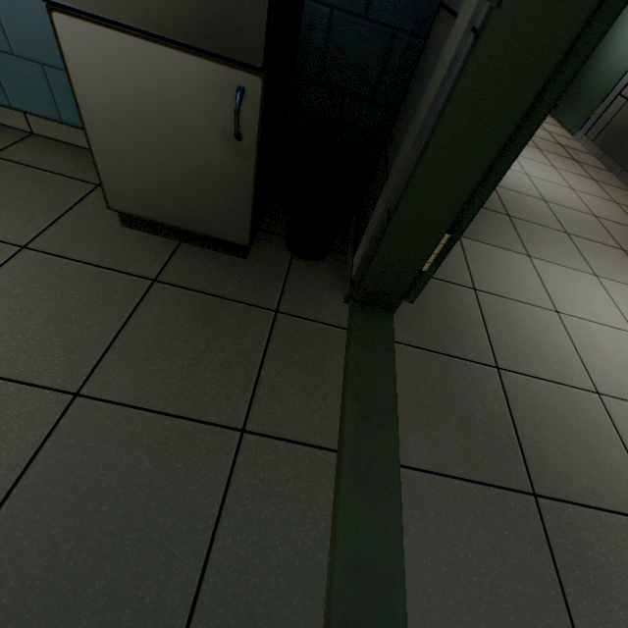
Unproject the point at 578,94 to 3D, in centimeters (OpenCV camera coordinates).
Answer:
(400, -331, 475)

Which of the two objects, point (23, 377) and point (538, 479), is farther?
point (538, 479)

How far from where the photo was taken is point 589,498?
1.10 meters

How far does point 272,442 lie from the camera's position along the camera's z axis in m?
0.97

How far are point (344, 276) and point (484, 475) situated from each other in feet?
3.18

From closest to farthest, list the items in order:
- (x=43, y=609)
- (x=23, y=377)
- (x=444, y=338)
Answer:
(x=43, y=609) → (x=23, y=377) → (x=444, y=338)

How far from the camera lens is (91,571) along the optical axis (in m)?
0.71

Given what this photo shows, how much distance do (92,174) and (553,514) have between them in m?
2.41

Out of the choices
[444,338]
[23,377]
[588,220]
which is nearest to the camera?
[23,377]

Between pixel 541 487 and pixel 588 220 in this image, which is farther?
pixel 588 220

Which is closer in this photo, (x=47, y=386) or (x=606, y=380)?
(x=47, y=386)

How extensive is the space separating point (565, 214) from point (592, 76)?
147 inches

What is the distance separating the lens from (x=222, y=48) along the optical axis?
842 mm

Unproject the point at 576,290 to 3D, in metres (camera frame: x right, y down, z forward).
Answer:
(1.63, -0.14, 1.95)

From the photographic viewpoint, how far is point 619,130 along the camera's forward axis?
393 cm

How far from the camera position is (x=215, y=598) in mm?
729

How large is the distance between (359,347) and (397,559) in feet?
2.18

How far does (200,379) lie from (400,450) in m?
0.71

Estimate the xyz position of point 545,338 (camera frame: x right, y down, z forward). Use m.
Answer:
(1.17, 0.12, 1.59)

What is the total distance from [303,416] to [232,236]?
78cm

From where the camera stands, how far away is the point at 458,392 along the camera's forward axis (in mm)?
1258

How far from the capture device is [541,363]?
1.47m

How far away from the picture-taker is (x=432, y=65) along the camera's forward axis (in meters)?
1.01
